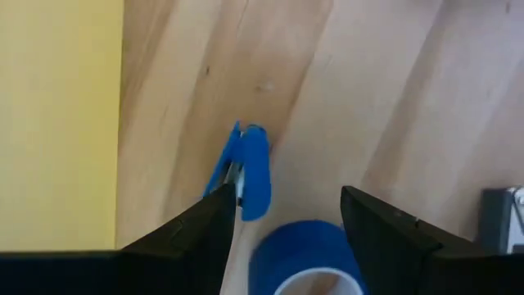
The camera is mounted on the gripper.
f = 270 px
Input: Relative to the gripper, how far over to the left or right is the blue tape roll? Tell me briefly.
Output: Best guess: 10 mm right.
